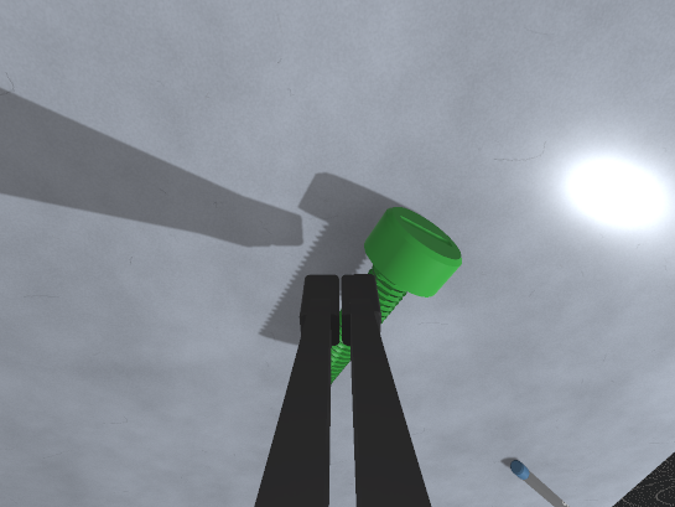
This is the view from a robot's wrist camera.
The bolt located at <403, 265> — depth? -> 10.2 centimeters
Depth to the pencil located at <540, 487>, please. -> 22.6 centimeters
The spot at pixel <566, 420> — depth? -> 19.9 centimeters
